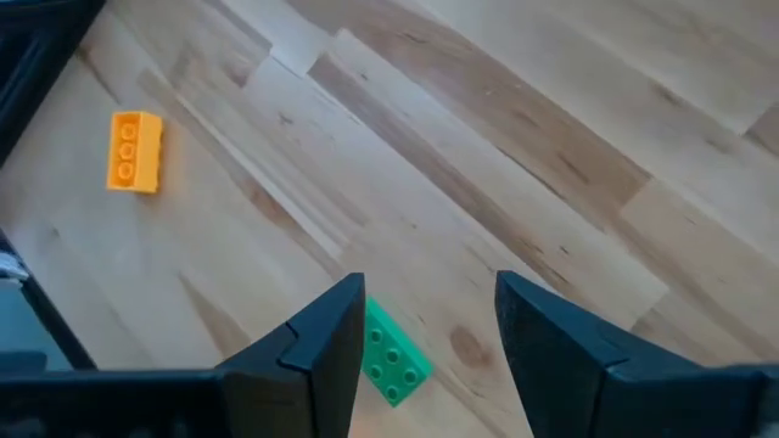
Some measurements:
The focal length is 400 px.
| TCP correction for the green block at (392, 354) | Left 1 inch / down 4 inches |
| end effector to the green block at (392, 354) axial | 4 inches |
